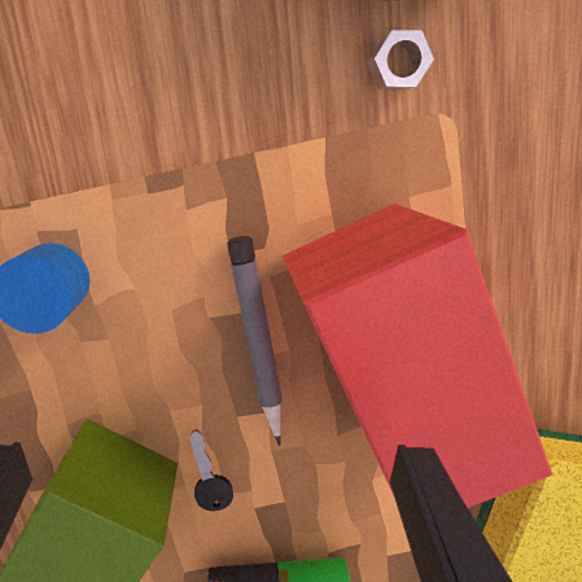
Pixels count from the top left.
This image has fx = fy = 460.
Query: In tool terms, how much left/right and up/down until the tool tip points at the nut, in centimetres? Count right and up as positive.
Result: 7.5, 9.4
Query: In tool terms, how much left/right and up/down until the tool tip points at the block at 421,348, in centimetres? Use signs: + is right and up.
Result: 6.4, 1.9
Query: In tool terms, how much left/right and up/down until the tool tip points at the sponge at 577,515, in centimetres? Positive means right and up.
Result: 15.7, -8.4
Query: In tool terms, how much left/right and up/down until the tool tip points at the cylinder at 39,288, in centimetres? Count right and up as positive.
Result: -6.9, 1.7
Query: In tool terms, how much left/right and up/down until the tool tip points at the cube at 96,513, in centimetres? Count right and up as positive.
Result: -4.6, -5.6
Query: Which side of the fingers is the pen at 257,329 on, and how far over, in centimetres? Count right as positive.
Result: 1.5
Query: What does the arm have to do, in the gripper's frame, to bring its fingertips to the spot at 91,130, in centimetres? Use signs: + is right and up and forward.
Result: -5.3, 6.8, 10.4
